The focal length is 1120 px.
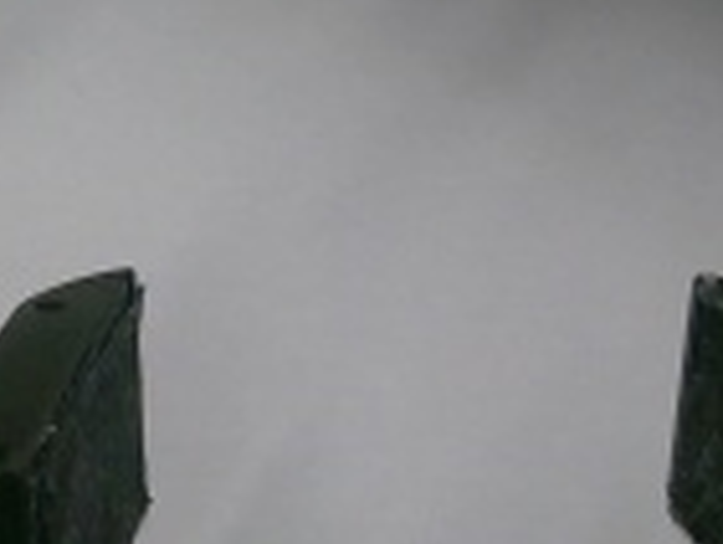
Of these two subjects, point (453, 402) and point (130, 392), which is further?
point (453, 402)

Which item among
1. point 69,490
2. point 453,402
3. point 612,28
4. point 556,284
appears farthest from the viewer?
point 612,28

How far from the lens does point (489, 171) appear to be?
8.81 inches

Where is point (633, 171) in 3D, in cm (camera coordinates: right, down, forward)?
(5.6, -2.0, 23.6)

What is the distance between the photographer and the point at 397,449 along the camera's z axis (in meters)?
0.18

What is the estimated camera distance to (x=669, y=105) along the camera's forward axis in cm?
25.0

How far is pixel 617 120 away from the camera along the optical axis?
242 millimetres

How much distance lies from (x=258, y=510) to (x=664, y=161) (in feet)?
0.40

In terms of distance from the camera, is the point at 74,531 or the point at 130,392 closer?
the point at 74,531

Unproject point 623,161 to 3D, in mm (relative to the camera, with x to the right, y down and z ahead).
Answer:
(54, -23, 237)

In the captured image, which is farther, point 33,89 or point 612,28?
point 612,28

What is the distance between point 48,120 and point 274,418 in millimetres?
68

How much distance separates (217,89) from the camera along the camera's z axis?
8.41 inches

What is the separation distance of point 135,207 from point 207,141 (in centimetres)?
2.1

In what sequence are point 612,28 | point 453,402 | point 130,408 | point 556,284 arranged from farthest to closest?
point 612,28 > point 556,284 > point 453,402 > point 130,408

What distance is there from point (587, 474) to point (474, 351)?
0.03 m

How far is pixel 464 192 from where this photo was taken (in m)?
0.22

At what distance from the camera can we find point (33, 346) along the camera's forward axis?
0.292ft

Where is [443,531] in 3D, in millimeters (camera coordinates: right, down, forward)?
(13, 42, 180)

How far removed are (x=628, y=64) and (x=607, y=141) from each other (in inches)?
0.95

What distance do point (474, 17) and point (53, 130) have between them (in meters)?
0.10

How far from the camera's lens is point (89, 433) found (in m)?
0.09

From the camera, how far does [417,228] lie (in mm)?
211
